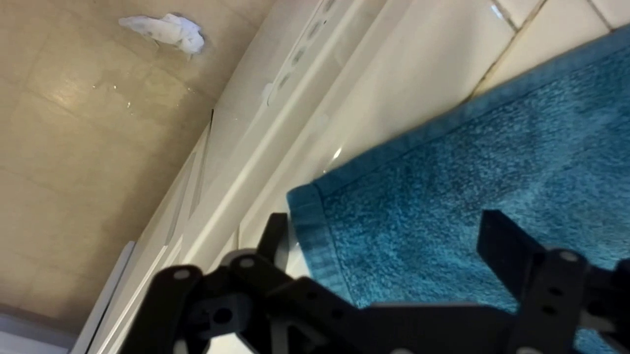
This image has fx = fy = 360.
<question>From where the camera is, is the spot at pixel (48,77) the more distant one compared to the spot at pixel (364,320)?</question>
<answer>yep</answer>
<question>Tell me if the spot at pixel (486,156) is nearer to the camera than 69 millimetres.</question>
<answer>nope</answer>
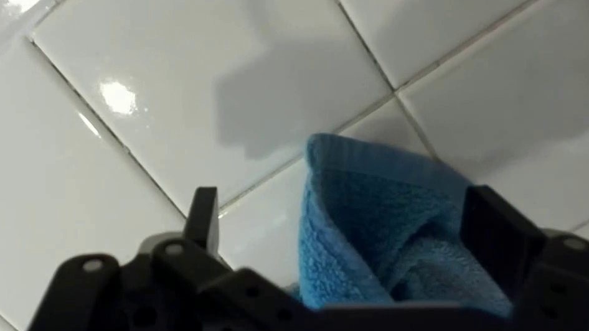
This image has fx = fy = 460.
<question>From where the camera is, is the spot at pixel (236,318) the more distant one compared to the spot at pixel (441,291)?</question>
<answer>nope</answer>
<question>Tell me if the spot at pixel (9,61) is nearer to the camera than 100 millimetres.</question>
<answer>nope</answer>
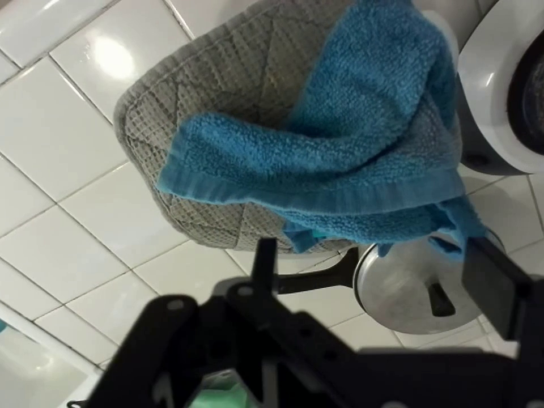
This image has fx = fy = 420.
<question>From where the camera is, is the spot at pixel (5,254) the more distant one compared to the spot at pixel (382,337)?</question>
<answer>nope</answer>
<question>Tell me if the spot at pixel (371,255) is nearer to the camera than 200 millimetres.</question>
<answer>nope</answer>
